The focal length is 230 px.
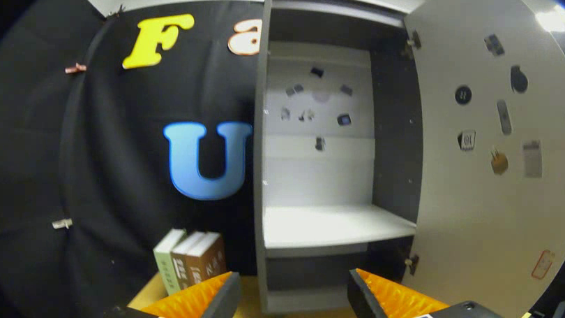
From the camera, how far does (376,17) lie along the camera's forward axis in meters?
0.442

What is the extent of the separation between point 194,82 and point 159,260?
0.672m

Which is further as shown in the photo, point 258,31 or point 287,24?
point 258,31

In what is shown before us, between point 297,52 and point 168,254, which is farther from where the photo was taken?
point 297,52

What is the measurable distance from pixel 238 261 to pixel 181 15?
1197mm

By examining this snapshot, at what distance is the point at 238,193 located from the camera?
2.531ft

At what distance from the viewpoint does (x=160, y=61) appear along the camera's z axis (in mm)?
702

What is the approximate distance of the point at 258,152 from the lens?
37.4cm

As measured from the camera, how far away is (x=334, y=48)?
715mm

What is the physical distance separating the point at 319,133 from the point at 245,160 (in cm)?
27.8

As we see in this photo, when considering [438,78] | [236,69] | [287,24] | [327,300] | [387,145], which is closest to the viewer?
[438,78]

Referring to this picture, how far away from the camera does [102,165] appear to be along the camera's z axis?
62.9 cm

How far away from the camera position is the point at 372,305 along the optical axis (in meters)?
0.087

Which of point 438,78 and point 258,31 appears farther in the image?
point 258,31

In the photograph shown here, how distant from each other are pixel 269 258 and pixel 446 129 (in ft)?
2.041

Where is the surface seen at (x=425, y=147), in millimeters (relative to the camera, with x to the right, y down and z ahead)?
(313, -34, 416)

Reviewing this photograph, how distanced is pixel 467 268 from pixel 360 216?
333mm

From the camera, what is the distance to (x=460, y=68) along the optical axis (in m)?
0.283

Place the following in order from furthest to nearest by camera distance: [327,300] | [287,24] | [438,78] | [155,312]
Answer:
1. [287,24]
2. [327,300]
3. [438,78]
4. [155,312]

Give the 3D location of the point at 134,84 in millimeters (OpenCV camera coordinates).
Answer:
(-572, -330, 678)

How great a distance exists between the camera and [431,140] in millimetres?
395

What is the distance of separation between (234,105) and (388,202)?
0.637 metres

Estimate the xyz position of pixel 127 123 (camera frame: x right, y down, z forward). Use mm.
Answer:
(-576, -158, 677)
